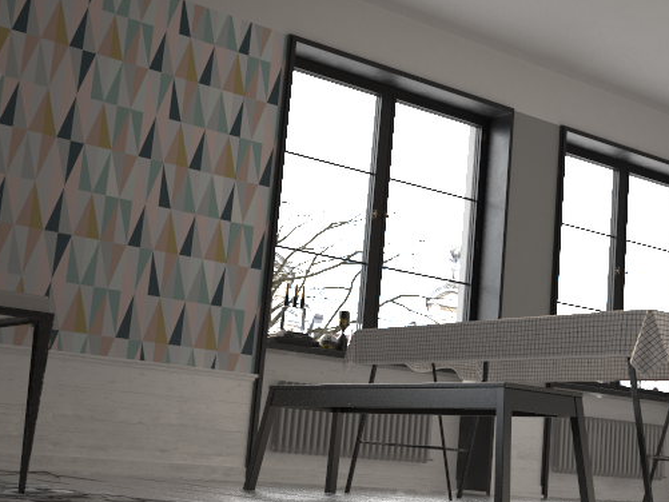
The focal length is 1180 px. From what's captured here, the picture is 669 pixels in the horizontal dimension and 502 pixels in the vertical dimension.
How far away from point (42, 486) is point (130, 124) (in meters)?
3.25

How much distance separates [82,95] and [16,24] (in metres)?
0.47

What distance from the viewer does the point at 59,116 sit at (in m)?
6.26

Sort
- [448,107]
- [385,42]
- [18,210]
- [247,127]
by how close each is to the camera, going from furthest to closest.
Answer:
1. [448,107]
2. [385,42]
3. [247,127]
4. [18,210]

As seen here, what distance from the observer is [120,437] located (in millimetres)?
6281

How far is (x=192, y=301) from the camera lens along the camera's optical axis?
6.59 meters

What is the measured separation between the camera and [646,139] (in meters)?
8.91

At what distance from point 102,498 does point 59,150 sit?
367cm

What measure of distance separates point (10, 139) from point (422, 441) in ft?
10.5

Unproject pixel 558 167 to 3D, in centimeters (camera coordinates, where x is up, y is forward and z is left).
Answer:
(60, 830, -160)

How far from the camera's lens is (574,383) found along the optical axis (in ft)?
27.9

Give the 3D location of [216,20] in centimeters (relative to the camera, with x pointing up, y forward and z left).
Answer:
(132, 685, 66)

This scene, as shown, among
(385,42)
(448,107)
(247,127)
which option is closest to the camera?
(247,127)

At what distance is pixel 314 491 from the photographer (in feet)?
18.3

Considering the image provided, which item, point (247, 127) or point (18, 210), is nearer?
point (18, 210)

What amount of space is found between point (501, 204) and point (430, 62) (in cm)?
108

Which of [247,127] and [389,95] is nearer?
[247,127]

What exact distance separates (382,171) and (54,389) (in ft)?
8.70

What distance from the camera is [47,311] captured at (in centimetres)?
305

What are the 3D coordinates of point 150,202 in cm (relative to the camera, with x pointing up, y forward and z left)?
(26, 651, 99)

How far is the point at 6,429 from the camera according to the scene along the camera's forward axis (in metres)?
5.96

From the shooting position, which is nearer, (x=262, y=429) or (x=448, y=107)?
(x=262, y=429)

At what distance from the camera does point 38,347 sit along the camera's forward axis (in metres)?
3.02
